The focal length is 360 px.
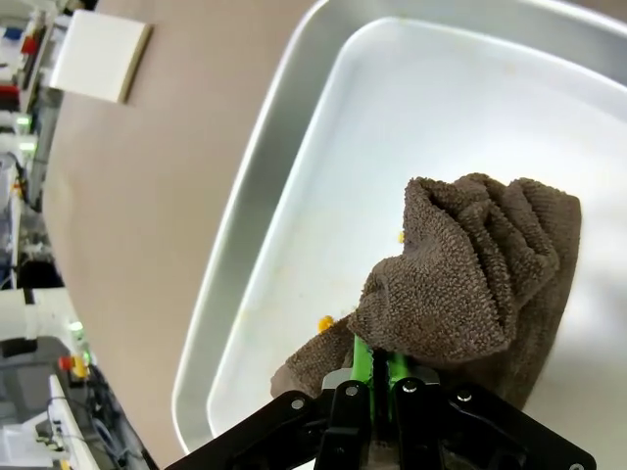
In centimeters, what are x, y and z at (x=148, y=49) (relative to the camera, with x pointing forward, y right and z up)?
(34.6, -18.7, 23.0)

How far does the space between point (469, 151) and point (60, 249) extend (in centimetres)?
68.2

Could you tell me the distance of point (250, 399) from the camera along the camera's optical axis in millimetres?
226

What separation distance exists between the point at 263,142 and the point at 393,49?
0.287ft

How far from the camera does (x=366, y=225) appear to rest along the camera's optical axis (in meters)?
0.175

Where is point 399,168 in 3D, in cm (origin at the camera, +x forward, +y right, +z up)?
(16.5, 4.3, 3.7)

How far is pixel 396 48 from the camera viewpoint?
16.4 centimetres

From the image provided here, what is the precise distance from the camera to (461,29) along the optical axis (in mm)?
140

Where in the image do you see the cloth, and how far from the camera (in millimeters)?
(469,264), 99 millimeters

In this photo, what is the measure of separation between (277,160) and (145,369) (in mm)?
262

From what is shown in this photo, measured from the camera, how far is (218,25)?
260 mm

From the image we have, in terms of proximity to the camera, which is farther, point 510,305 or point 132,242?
point 132,242

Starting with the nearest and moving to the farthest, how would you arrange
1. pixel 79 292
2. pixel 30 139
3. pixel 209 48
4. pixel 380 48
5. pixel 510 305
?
1. pixel 510 305
2. pixel 380 48
3. pixel 209 48
4. pixel 79 292
5. pixel 30 139

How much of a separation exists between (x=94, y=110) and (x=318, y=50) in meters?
0.447

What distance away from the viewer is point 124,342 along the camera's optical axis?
1.172 ft

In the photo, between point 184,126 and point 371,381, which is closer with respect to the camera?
point 371,381

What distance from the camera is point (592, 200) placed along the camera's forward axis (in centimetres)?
11.1

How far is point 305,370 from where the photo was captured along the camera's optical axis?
146mm
